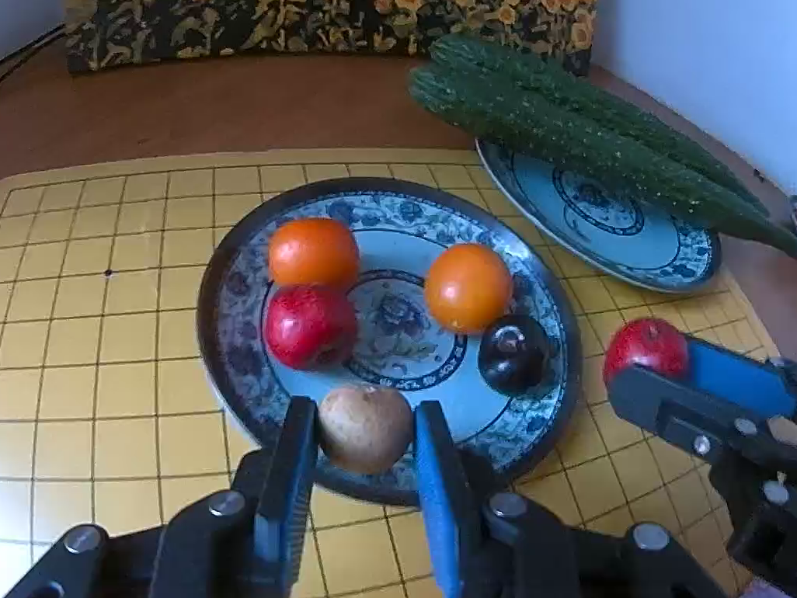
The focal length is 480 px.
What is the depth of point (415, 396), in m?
0.168
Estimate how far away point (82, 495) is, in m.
0.127
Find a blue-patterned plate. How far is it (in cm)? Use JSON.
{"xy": [632, 241], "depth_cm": 25.0}
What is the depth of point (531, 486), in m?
0.155
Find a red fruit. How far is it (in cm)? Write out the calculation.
Pixel: (308, 325)
Edge pixels: (263, 327), (356, 327)
Size in pixels = 356 − 263 = 93 px
Physical size ≈ 3.1 cm
Depth = focal length × physical size / size in pixels = 480 × 3.1 / 93 = 16.0 cm
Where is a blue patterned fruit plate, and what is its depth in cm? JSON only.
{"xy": [403, 224], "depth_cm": 22.3}
